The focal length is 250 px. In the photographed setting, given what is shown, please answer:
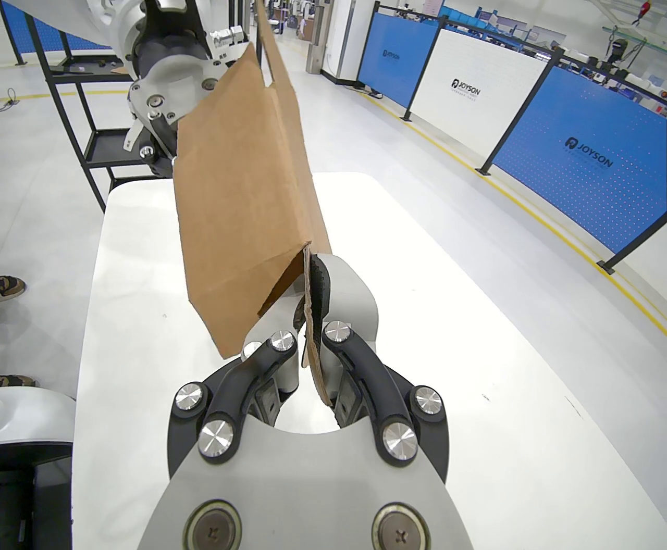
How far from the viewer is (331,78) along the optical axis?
3923 millimetres

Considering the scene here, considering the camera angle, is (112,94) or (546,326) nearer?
(546,326)

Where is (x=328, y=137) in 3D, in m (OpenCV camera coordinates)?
(0.170, -1.459, 2.564)

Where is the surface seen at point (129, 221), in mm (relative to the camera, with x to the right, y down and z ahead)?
(-305, -94, 423)

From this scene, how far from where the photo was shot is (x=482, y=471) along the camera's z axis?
0.853 ft

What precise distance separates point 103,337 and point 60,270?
123.6 centimetres

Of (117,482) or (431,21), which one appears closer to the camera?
(117,482)

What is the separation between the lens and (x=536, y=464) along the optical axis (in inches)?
10.57

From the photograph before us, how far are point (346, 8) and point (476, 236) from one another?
375.4 cm

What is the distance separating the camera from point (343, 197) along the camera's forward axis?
56.3cm

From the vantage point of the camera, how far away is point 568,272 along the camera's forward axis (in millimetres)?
1722

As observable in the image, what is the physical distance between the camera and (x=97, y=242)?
1.26 meters

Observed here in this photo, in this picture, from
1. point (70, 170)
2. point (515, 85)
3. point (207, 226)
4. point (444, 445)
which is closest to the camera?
point (444, 445)

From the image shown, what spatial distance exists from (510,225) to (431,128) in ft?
6.61

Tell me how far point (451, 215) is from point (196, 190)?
2.23m

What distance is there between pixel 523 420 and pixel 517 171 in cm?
307.3

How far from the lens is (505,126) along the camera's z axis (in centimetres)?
238.2

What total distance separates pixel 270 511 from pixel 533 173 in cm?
330.6

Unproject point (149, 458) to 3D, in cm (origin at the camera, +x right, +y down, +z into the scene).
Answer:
(-14.8, 16.8, 23.2)

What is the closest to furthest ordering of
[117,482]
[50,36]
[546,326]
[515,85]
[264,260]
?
[264,260]
[117,482]
[546,326]
[515,85]
[50,36]

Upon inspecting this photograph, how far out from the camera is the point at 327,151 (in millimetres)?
2352

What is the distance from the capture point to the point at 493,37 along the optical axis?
7.368ft
